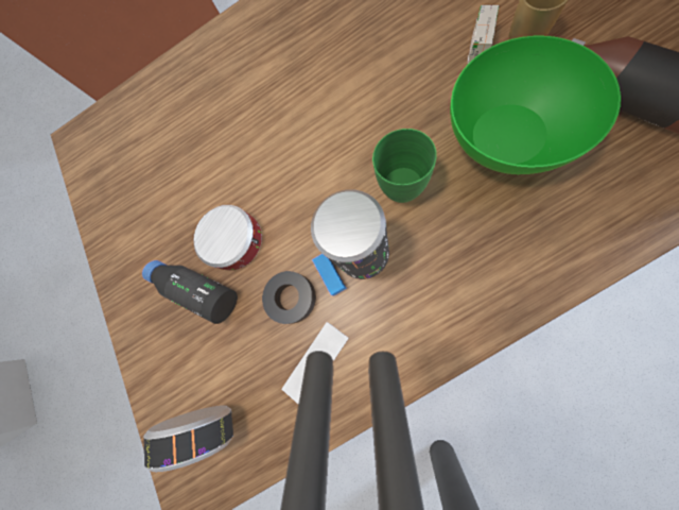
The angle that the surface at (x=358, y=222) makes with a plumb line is 90 deg.
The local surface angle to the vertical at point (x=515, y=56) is 19 deg.
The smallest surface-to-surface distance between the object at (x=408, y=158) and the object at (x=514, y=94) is 3 centimeters.
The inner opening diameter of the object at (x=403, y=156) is 6 centimeters.
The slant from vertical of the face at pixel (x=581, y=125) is 35 deg.
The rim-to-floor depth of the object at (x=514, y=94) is 6 centimeters.
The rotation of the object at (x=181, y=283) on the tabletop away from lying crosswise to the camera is 24 deg.
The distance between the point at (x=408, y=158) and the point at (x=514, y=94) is 15 centimeters.
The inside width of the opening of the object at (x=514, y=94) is 15 centimeters.
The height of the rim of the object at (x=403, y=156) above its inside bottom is 7 centimeters.
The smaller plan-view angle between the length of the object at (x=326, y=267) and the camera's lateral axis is 61 deg.
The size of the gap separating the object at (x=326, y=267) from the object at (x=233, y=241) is 8 centimeters.
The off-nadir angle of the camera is 17 deg.
